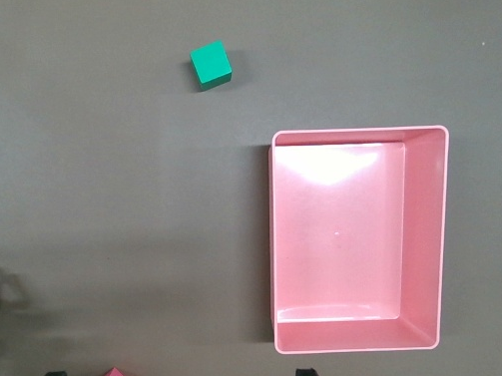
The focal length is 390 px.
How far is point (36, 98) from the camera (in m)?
0.627
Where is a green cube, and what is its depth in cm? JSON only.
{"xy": [211, 63], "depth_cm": 56.5}
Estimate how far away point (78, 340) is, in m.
0.681
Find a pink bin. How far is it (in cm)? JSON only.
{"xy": [357, 193], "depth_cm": 63.3}
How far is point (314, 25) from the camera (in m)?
0.601
